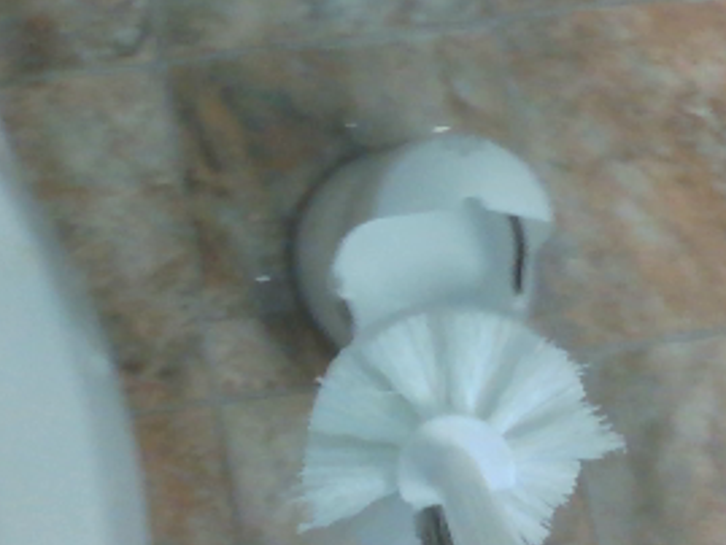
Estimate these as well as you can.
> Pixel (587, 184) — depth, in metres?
Approximately 0.951 m
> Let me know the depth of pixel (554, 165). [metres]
Approximately 0.950 m
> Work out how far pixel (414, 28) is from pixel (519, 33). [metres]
Approximately 0.061 m
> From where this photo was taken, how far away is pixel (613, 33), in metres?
Approximately 0.957 m
